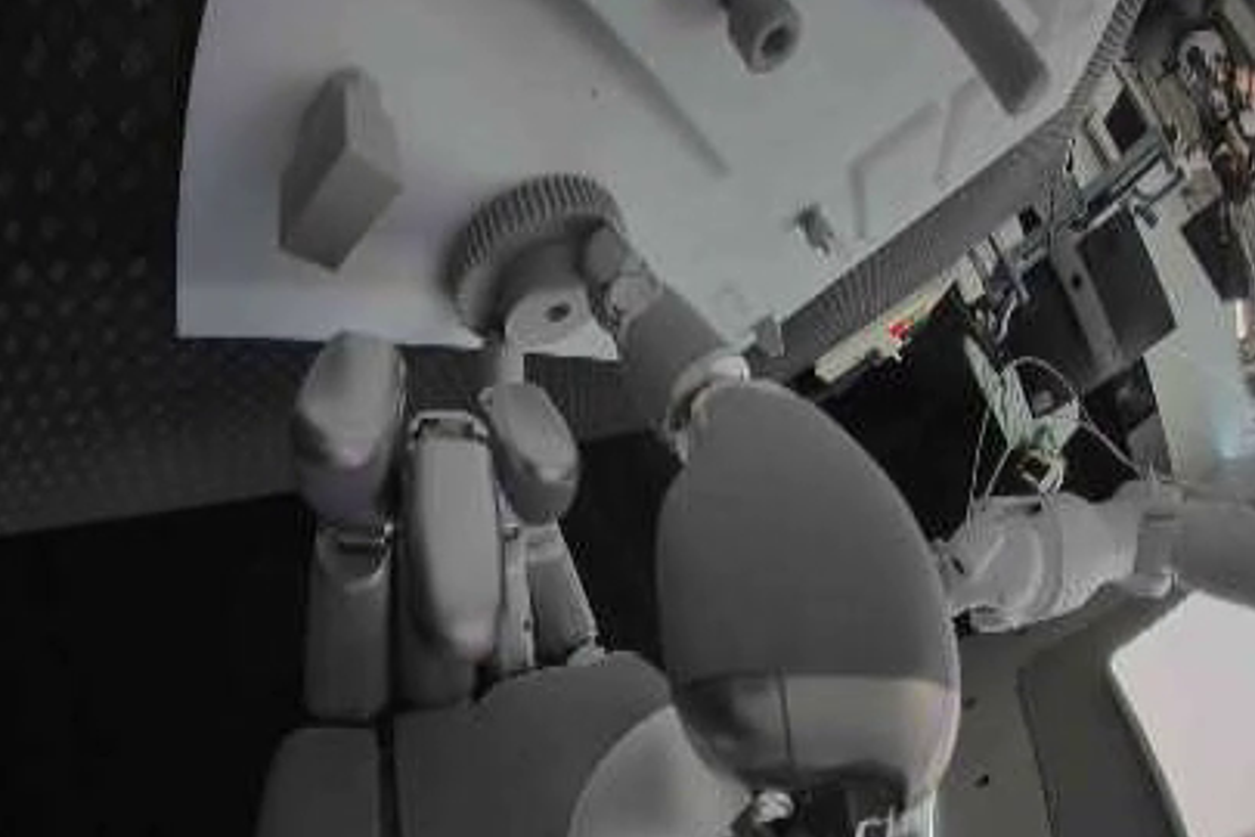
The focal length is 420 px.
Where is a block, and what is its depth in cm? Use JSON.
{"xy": [339, 168], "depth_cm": 5.2}
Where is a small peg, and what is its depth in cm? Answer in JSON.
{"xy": [760, 20], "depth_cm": 5.9}
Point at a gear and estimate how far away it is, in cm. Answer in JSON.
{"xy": [528, 246], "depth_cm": 11.9}
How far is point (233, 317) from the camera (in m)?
0.091
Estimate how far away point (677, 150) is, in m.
0.121
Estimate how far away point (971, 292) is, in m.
1.417
